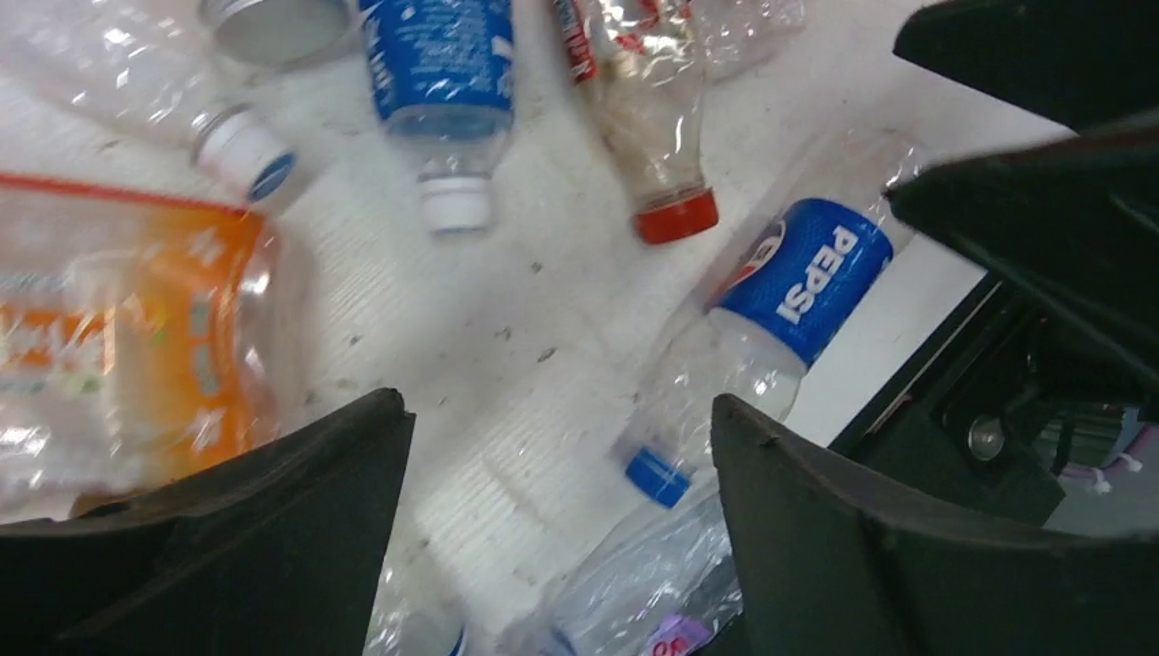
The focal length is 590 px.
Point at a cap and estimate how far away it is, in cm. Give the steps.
Location: (674, 222)
Opposite edges: (640, 233), (716, 206)
Size in the image = sqrt((716 - 640)^2 + (233 - 206)^2) = 81 px
Real size: about 3.9 cm
Distance = focal length * real size / size in the image = 590 * 3.9 / 81 = 28.4 cm
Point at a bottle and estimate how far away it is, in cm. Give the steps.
Location: (440, 44)
Opposite edges: (380, 116), (513, 116)
Size in the image = 513 - 380 = 133 px
Real size: about 5.4 cm
Distance = focal length * real size / size in the image = 590 * 5.4 / 133 = 24.0 cm
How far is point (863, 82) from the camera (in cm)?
35.5
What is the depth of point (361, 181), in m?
0.276
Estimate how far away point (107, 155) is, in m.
0.247
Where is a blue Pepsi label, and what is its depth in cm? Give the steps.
Location: (823, 253)
Opposite edges: (766, 328), (853, 211)
Size in the image = sqrt((853 - 766)^2 + (328 - 211)^2) = 146 px
Real size: about 7.3 cm
Distance = focal length * real size / size in the image = 590 * 7.3 / 146 = 29.5 cm
